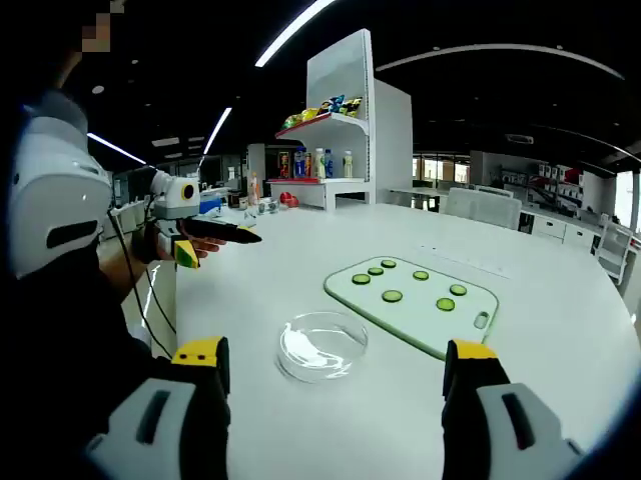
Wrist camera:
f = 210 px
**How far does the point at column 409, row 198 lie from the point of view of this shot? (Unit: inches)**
129.6

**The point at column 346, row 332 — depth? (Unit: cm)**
25.8

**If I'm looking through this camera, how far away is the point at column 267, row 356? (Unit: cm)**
21.5

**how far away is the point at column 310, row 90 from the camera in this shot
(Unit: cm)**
148.7

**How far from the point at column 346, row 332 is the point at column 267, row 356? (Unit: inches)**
4.1

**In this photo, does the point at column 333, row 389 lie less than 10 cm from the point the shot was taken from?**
No.

